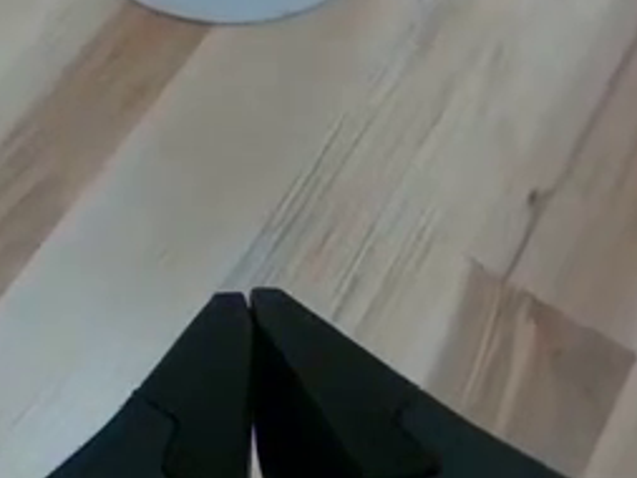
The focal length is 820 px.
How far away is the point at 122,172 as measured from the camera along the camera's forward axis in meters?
0.20

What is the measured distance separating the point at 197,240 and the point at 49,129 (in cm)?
5.1

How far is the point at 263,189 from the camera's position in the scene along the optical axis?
206mm

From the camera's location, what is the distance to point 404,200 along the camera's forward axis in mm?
208

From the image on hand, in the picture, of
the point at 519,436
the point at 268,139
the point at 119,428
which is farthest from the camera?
the point at 268,139

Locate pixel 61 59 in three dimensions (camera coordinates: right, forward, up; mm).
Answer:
(-71, 216, 50)

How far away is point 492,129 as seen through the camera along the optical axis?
0.715 ft

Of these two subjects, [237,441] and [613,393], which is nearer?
[237,441]

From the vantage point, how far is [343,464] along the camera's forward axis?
0.226 feet

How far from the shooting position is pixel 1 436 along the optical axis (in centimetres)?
17.8

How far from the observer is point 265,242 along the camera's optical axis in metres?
0.20

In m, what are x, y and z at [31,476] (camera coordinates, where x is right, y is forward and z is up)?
(-0.064, 0.176, -0.053)

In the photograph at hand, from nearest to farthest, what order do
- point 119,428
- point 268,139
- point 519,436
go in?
1. point 119,428
2. point 519,436
3. point 268,139

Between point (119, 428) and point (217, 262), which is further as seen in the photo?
point (217, 262)

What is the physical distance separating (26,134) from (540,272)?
0.13 metres

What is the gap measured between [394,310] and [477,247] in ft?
0.09

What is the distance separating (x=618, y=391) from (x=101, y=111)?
14.0cm

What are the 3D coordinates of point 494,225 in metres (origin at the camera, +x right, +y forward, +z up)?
(0.041, 0.208, 0.004)

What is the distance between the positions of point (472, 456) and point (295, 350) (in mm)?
25

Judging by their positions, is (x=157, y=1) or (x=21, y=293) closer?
(x=21, y=293)

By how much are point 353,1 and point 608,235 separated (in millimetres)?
90

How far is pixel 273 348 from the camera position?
8.9cm

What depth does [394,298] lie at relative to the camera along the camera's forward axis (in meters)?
0.20
